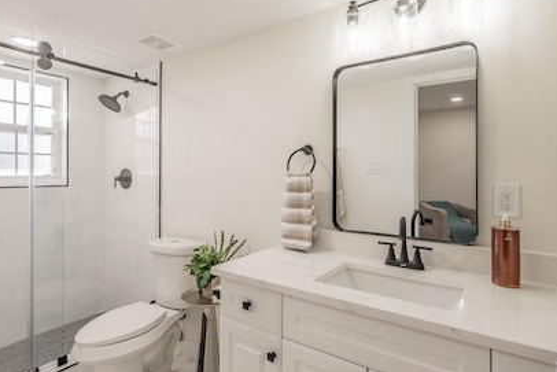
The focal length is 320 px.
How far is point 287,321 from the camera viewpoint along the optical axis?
1192 millimetres

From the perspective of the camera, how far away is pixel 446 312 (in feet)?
3.30

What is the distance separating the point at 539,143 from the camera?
1.31 metres

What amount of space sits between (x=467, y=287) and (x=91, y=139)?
2.59m

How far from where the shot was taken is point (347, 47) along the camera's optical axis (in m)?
1.66

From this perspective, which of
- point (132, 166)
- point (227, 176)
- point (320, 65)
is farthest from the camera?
point (132, 166)

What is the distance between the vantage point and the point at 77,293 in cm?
237

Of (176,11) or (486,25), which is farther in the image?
(176,11)

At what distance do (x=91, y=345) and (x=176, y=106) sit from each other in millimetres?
1575

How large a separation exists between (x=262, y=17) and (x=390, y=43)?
69 cm

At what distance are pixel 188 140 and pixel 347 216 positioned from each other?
1214mm

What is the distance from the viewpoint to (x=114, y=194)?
2.56 metres

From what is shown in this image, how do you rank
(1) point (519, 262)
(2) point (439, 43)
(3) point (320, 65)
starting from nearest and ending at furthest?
1. (1) point (519, 262)
2. (2) point (439, 43)
3. (3) point (320, 65)

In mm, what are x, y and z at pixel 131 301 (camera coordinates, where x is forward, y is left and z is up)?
(2518, 1211, -931)

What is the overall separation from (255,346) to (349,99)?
3.98ft

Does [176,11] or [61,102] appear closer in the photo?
[176,11]

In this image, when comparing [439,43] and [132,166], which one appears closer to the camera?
[439,43]

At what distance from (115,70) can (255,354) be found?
2.33 meters

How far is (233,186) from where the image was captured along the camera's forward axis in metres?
2.03

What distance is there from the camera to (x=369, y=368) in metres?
1.04

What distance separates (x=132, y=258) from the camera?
2.53 metres

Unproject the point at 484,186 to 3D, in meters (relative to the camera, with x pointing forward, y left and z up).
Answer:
(1.40, -0.82, 0.00)

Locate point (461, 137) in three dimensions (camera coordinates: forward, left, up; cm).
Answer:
(143, -74, 20)
